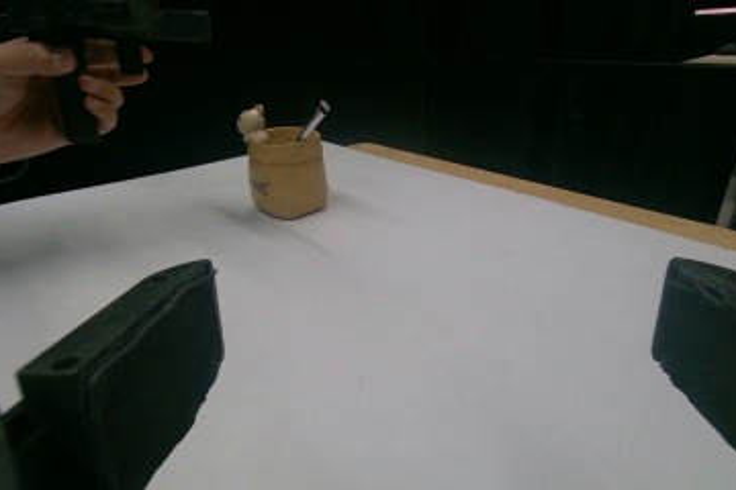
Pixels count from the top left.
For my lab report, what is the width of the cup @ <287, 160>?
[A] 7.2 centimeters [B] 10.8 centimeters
A
